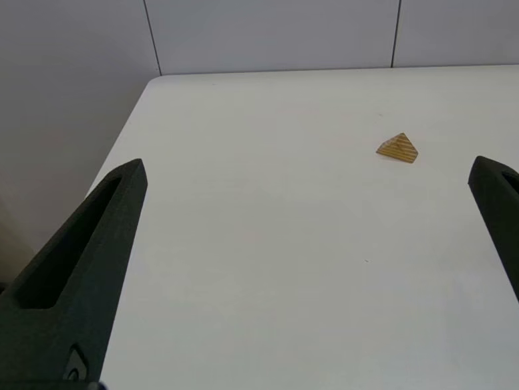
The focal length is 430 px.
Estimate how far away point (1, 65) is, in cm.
71.4
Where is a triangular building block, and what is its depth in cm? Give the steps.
Location: (398, 148)
Opposite edges: (383, 141), (417, 151)
Size in pixels = √((417 − 383)² + (151 − 141)²) = 35 px
Real size ≈ 4.4 cm
Distance from the camera = focal length × real size / size in pixels = 430 × 4.4 / 35 = 54.1 cm
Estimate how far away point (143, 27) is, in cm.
67.7
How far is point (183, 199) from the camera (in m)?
0.487
